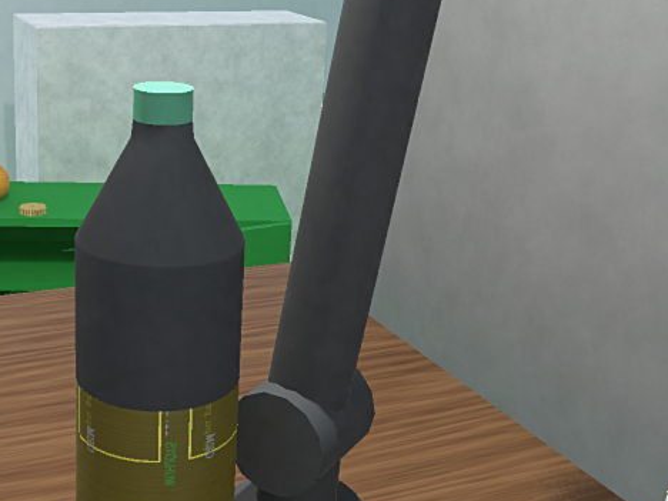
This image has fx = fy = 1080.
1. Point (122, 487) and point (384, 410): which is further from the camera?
point (384, 410)
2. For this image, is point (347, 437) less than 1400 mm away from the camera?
yes
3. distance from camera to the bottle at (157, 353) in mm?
about 529 mm
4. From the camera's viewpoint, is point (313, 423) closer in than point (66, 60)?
yes
